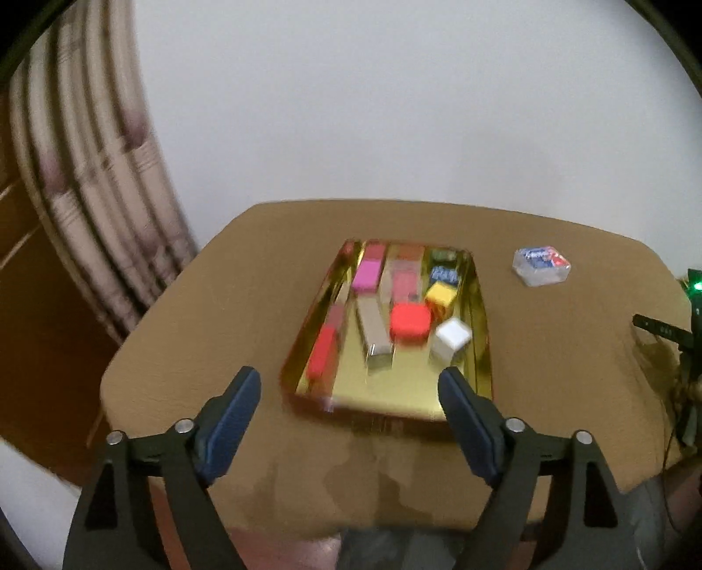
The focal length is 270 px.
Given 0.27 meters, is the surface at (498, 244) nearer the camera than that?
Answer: nope
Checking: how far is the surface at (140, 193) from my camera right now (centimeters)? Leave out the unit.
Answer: 58.9
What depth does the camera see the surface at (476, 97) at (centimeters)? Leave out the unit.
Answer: 38.0
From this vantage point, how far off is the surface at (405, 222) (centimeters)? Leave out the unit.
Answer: 51.7
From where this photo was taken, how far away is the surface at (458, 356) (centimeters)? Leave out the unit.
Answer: 26.7
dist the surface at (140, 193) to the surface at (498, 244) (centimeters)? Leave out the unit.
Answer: 93.8
